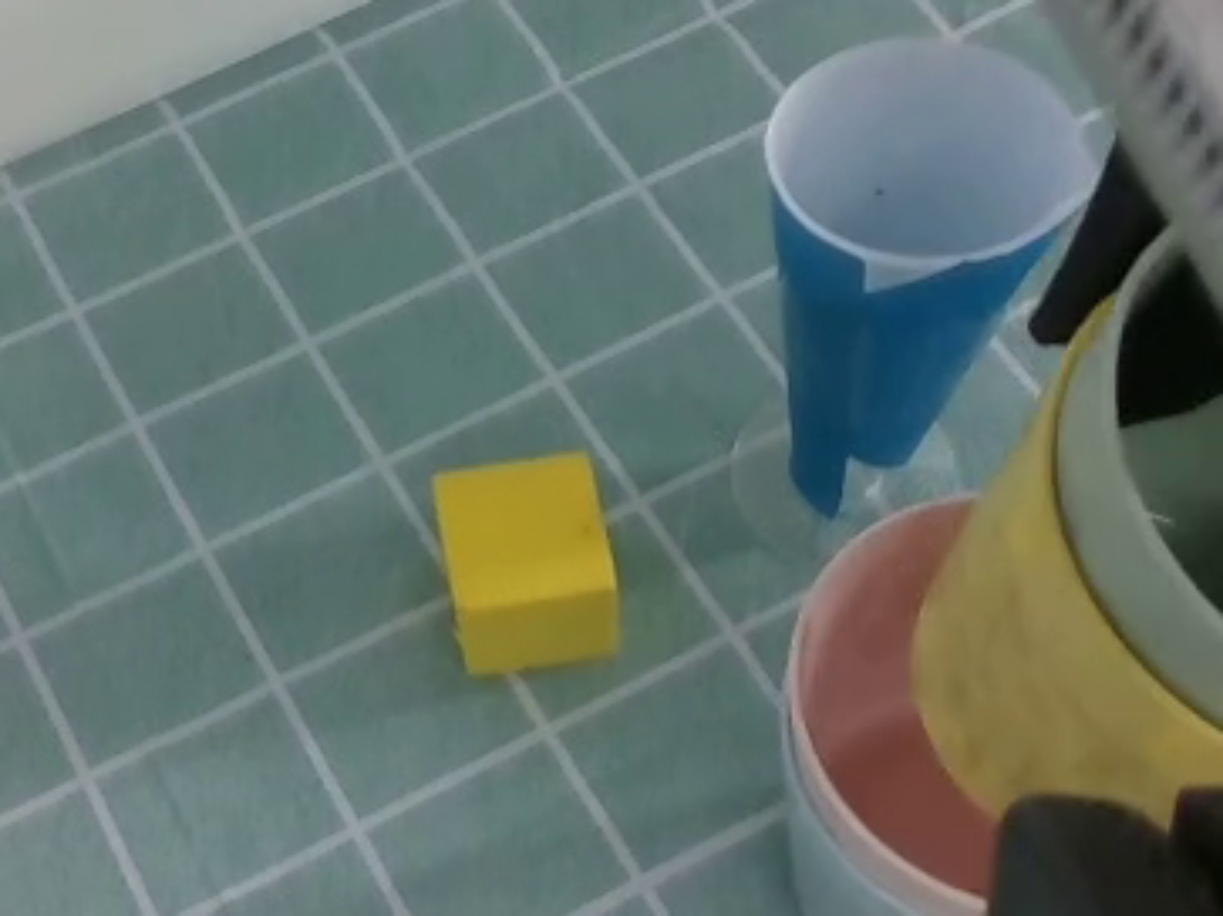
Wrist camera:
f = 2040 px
Sweeping your eyes across from the right edge, would the light blue cup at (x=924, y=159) be seen before or after the midpoint?
before

If the light blue cup slid steadily rightward across the picture while the yellow block at (x=530, y=557) stayed put, would their side-to-side gap shrink at first?
no

